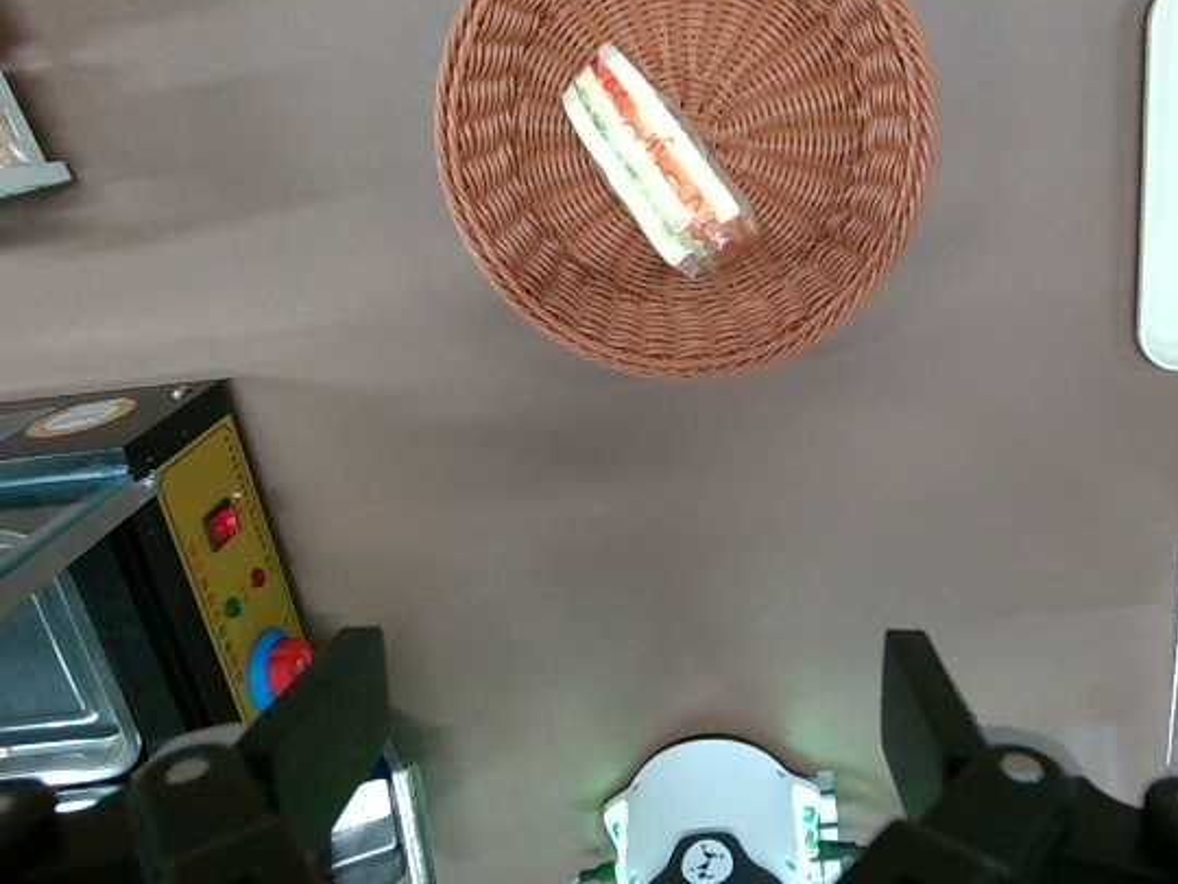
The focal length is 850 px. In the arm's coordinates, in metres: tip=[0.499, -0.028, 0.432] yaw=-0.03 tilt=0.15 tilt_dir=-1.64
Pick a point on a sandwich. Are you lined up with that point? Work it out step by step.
Sandwich: pixel (655, 162)
Spot straight below the gripper: (685, 250)
Error right in the image ≈ -0.013 m
Error up in the image ≈ 0.066 m
Image right, in the arm's axes = (cos(yaw), sin(yaw)) = (cos(-0.03), sin(-0.03)) = (1.000, -0.030)
Image up, in the arm's axes = (-sin(yaw), cos(yaw)) = (0.030, 1.000)
Move = error right × image right + error up × image up = -0.013 × (1.000, -0.030) + 0.066 × (0.030, 1.000) = (-0.011, 0.066) m
Goal = tip + move = (0.499, -0.028) + (-0.011, 0.066) = (0.488, 0.038) m
Distance to move = √((-0.011)² + 0.066²) = 0.067 m
Lined up (within 0.02 m)? 0.067 ≥ 0.02, so no
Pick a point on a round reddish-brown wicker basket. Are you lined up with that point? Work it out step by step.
Round reddish-brown wicker basket: pixel (832, 254)
Spot straight below the gripper: (685, 250)
Error right in the image ≈ 0.096 m
Error up in the image ≈ 0.002 m
Image right, in the arm's axes = (cos(yaw), sin(yaw)) = (cos(-0.03), sin(-0.03)) = (1.000, -0.030)
Image up, in the arm's axes = (-sin(yaw), cos(yaw)) = (0.030, 1.000)
Move = error right × image right + error up × image up = 0.096 × (1.000, -0.030) + 0.002 × (0.030, 1.000) = (0.096, -0.001) m
Goal = tip + move = (0.499, -0.028) + (0.096, -0.001) = (0.595, -0.029) m
Distance to move = √(0.096² + (-0.001)²) = 0.096 m
Lined up (within 0.02 m)? 0.096 ≥ 0.02, so no
